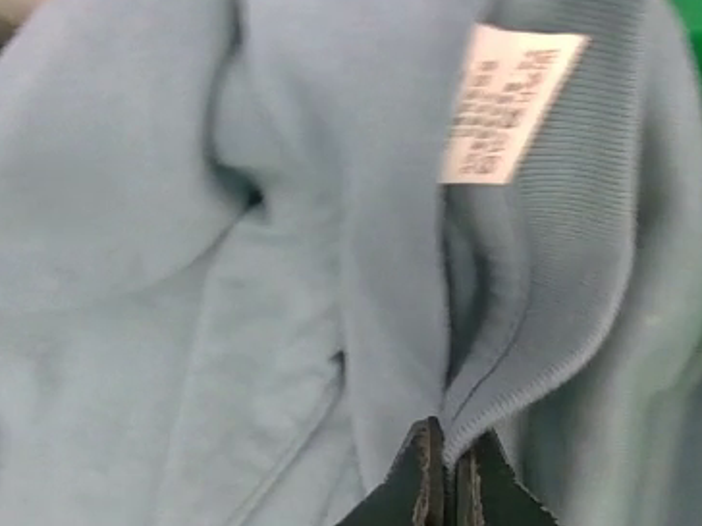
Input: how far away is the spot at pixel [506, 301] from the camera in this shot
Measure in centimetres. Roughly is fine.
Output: 12 cm
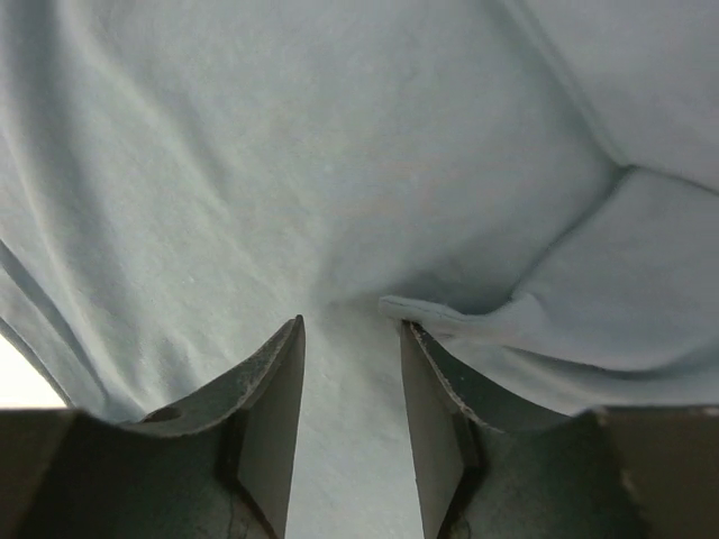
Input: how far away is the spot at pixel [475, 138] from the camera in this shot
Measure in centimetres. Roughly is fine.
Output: 13 cm
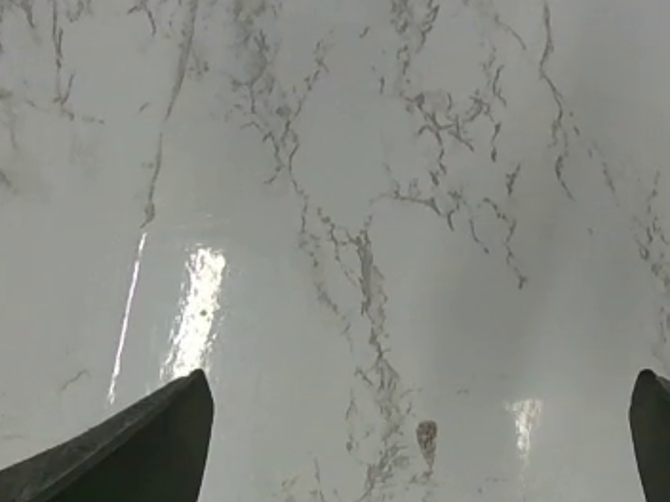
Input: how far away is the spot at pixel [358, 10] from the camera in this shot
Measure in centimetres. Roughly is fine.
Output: 25 cm
